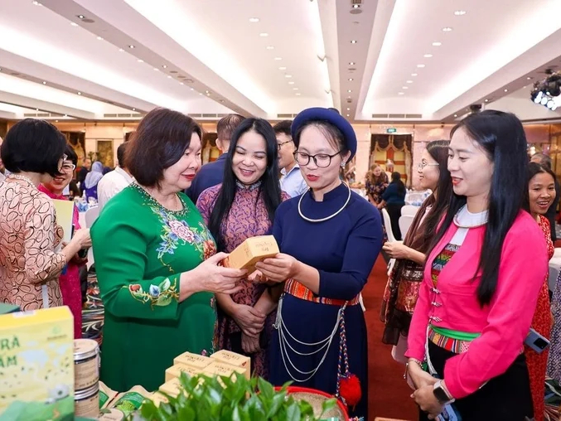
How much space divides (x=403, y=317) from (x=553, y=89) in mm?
6501

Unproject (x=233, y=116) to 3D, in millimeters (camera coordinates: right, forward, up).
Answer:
(-329, 3258, 656)

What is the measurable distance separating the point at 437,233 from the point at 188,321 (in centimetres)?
91

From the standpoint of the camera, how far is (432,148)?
8.70 feet

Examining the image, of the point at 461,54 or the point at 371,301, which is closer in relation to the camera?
the point at 371,301

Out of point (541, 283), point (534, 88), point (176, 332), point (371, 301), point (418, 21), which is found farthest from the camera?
point (534, 88)

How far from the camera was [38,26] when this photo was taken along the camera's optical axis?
7930 millimetres

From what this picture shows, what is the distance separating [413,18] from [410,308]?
588 centimetres

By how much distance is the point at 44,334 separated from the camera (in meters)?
0.76

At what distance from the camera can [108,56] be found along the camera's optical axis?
1010 centimetres

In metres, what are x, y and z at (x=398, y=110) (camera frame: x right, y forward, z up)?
(4.13, 16.39, 3.50)

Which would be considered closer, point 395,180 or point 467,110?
point 395,180

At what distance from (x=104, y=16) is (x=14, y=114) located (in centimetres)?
1431

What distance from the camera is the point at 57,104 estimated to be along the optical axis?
15280 mm

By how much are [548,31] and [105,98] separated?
34.2 ft

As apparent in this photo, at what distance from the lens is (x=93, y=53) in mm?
9824

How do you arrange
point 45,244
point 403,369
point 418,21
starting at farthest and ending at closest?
point 418,21 > point 403,369 > point 45,244

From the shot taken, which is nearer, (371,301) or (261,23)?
(371,301)

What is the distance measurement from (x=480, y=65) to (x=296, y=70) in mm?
4128

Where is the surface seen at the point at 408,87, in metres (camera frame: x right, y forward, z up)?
(3.81, 13.96, 3.68)

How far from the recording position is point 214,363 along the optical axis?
3.49 feet

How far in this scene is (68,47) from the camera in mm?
9418

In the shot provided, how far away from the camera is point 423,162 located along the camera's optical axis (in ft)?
9.13
